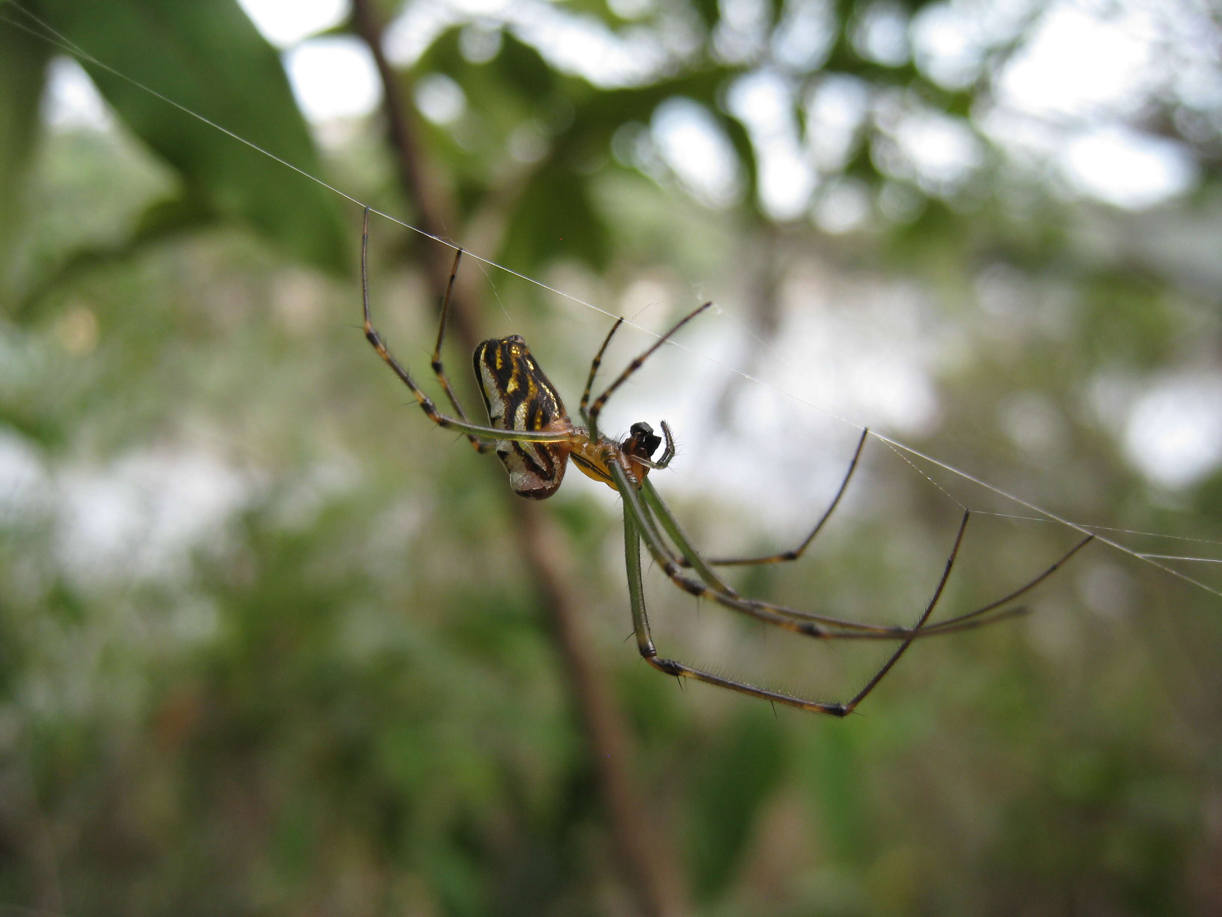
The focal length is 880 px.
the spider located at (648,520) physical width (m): 0.02
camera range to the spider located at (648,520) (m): 0.05
